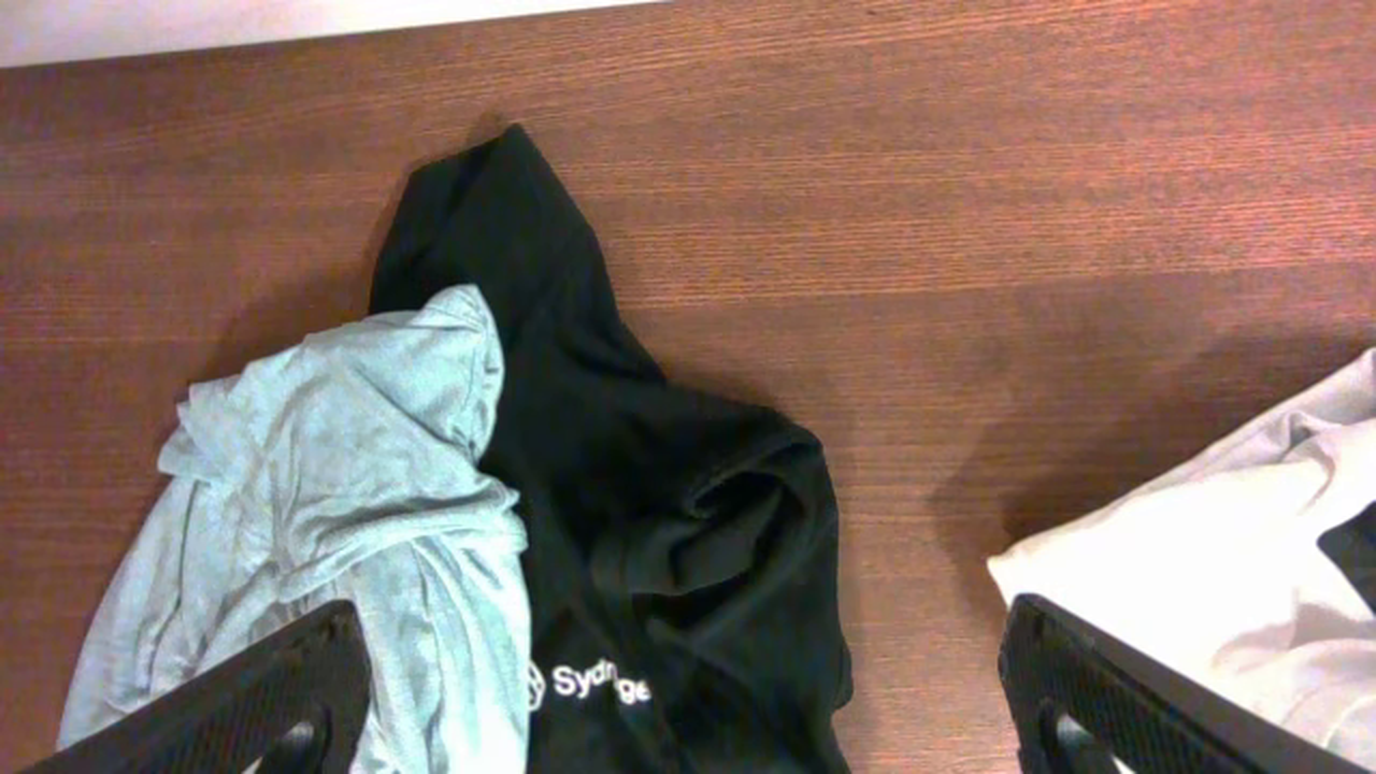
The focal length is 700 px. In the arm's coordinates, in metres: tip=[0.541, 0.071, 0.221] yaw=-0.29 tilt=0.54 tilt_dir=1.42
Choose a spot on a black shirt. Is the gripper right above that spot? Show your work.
Black shirt: at (648, 495)
Going straight down, the gripper lands at: (725, 508)
Offset right in the image ≈ -0.033 m
Offset up in the image ≈ 0.004 m
Image right, in the arm's axes = (cos(yaw), sin(yaw)) = (cos(-0.29), sin(-0.29)) = (0.958, -0.286)
Image up, in the arm's axes = (-sin(yaw), cos(yaw)) = (0.286, 0.958)
Move = offset right * image right + offset up * image up = -0.033 * (0.958, -0.286) + 0.004 * (0.286, 0.958) = (-0.030, 0.013) m
Target = tip + move = (0.541, 0.071) + (-0.030, 0.013) = (0.511, 0.084) m
Distance to move = sqrt((-0.030)^2 + 0.013^2) = 0.033 m
Lined up (within 0.02 m)? 0.033 >= 0.02, so no
